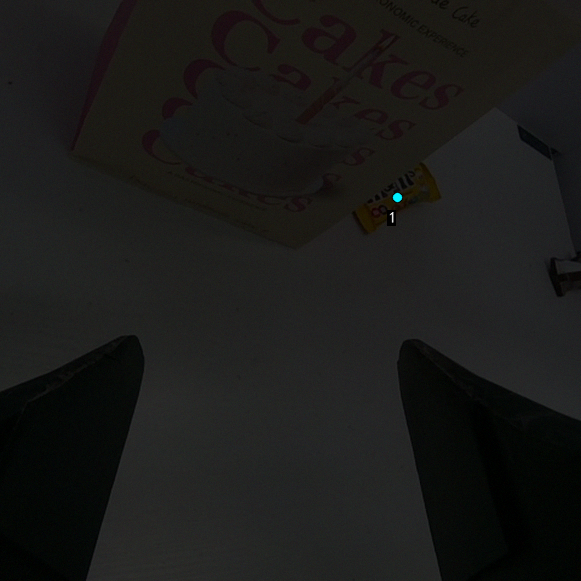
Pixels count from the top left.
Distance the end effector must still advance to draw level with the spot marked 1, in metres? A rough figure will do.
0.33m.
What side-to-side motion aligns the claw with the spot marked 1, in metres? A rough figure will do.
0.13m to the right.
